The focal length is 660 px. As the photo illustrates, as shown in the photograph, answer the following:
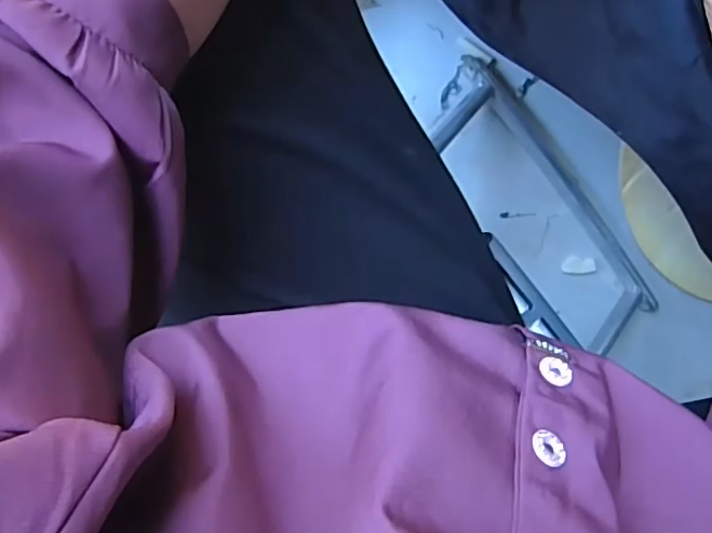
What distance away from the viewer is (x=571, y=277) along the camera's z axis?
0.75m

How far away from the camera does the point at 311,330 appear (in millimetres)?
219

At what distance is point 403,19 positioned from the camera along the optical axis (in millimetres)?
635

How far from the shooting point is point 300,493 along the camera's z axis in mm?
182

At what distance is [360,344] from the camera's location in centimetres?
21.0

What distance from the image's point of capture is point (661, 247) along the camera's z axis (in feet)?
2.32

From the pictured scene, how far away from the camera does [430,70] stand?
0.65m

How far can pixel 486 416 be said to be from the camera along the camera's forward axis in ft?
0.59
